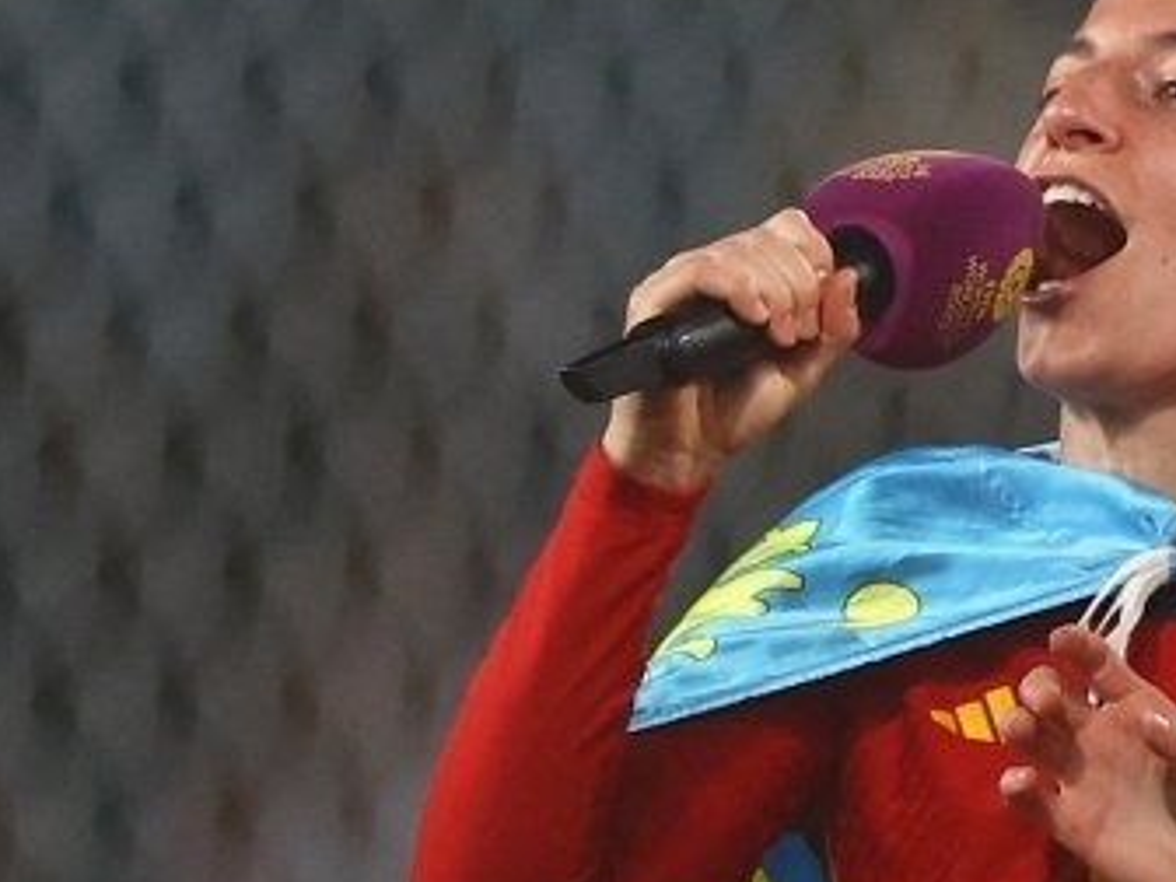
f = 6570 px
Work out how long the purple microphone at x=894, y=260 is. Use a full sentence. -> The real-world length of the purple microphone at x=894, y=260 comes to approximately 25 cm.
